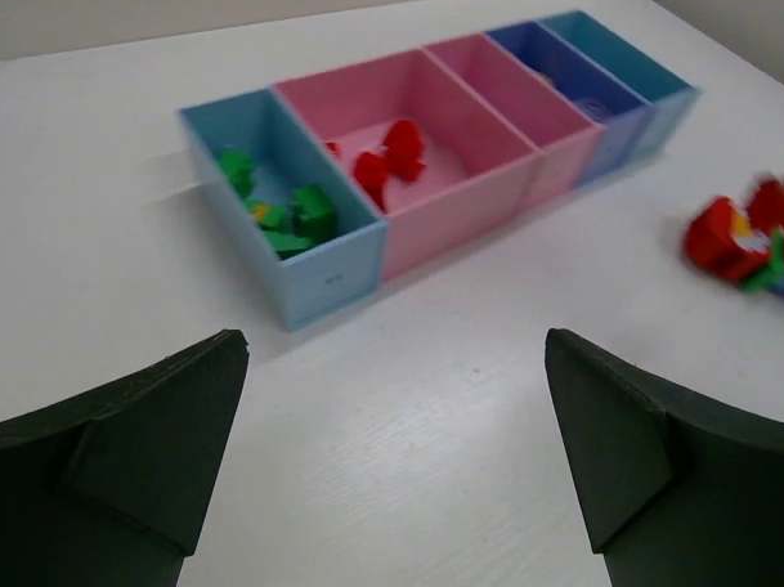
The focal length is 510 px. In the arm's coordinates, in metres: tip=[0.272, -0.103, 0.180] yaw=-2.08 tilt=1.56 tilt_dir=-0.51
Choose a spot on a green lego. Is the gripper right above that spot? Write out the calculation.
Green lego: pixel (314, 213)
Going straight down, the gripper lands at: (358, 504)
Offset right in the picture: about -0.046 m
Offset up in the picture: about 0.189 m
Picture right, in the arm's axes = (cos(yaw), sin(yaw)) = (cos(-2.08), sin(-2.08)) = (-0.487, -0.873)
Picture up, in the arm's axes = (-sin(yaw), cos(yaw)) = (0.873, -0.487)
Move = offset right * picture right + offset up * picture up = -0.046 * (-0.487, -0.873) + 0.189 * (0.873, -0.487) = (0.187, -0.052) m
Target = tip + move = (0.272, -0.103) + (0.187, -0.052) = (0.459, -0.155) m
Length of the move = sqrt(0.187^2 + (-0.052)^2) = 0.194 m
Lined up (within 0.02 m)? 0.194 >= 0.02, so no
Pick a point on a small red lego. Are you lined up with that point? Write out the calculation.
Small red lego: pixel (370, 167)
Going straight down, the gripper lands at: (358, 504)
Offset right in the picture: about -0.008 m, ignoring height (the point only appears right of the landing spot because of the viewpoint)
Offset up in the picture: about 0.265 m
Picture right, in the arm's axes = (cos(yaw), sin(yaw)) = (cos(-2.08), sin(-2.08)) = (-0.487, -0.873)
Picture up, in the arm's axes = (-sin(yaw), cos(yaw)) = (0.873, -0.487)
Move = offset right * picture right + offset up * picture up = -0.008 * (-0.487, -0.873) + 0.265 * (0.873, -0.487) = (0.235, -0.122) m
Target = tip + move = (0.272, -0.103) + (0.235, -0.122) = (0.507, -0.225) m
Length of the move = sqrt(0.235^2 + (-0.122)^2) = 0.265 m
Lined up (within 0.02 m)? 0.265 >= 0.02, so no
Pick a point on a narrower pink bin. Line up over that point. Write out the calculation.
Narrower pink bin: pixel (518, 97)
Going straight down, the gripper lands at: (358, 504)
Offset right in the picture: about 0.127 m
Offset up in the picture: about 0.356 m
Picture right, in the arm's axes = (cos(yaw), sin(yaw)) = (cos(-2.08), sin(-2.08)) = (-0.487, -0.873)
Picture up, in the arm's axes = (-sin(yaw), cos(yaw)) = (0.873, -0.487)
Move = offset right * picture right + offset up * picture up = 0.127 * (-0.487, -0.873) + 0.356 * (0.873, -0.487) = (0.249, -0.284) m
Target = tip + move = (0.272, -0.103) + (0.249, -0.284) = (0.521, -0.387) m
Length of the move = sqrt(0.249^2 + (-0.284)^2) = 0.378 m
Lined up before moving (within 0.02 m)? 0.378 >= 0.02, so no
